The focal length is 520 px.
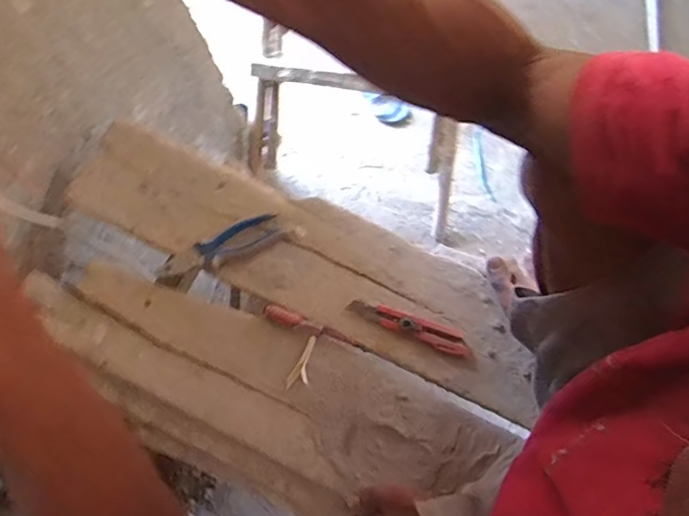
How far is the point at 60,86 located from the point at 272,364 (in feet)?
1.847

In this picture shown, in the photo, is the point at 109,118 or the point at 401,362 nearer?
the point at 401,362

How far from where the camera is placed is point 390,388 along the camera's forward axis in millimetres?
726

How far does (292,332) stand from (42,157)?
0.470 metres

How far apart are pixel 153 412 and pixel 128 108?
633mm

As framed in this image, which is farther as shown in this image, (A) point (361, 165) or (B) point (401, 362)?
(A) point (361, 165)

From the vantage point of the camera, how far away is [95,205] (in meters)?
0.784

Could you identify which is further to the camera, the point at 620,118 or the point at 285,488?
the point at 285,488

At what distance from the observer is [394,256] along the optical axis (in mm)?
762

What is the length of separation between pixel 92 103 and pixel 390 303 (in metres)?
0.636

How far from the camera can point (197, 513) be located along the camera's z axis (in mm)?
1803

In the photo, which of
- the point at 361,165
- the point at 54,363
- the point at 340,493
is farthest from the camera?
the point at 361,165

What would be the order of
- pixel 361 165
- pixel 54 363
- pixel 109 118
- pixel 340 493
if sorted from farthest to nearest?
1. pixel 361 165
2. pixel 109 118
3. pixel 340 493
4. pixel 54 363

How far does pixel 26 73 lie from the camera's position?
0.754 metres

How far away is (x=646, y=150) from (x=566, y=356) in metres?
0.241

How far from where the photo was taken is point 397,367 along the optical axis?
0.739 meters

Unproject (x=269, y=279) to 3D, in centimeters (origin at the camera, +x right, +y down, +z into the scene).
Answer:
(-10.9, 3.1, 76.1)

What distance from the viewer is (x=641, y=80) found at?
26.3 cm

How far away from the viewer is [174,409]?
0.730 m

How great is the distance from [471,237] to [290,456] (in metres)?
1.390

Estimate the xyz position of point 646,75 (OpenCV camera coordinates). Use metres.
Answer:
(0.153, -0.093, 0.266)

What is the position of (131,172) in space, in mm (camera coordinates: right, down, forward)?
(-328, -132, 805)

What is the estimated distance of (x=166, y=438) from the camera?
76.3 centimetres
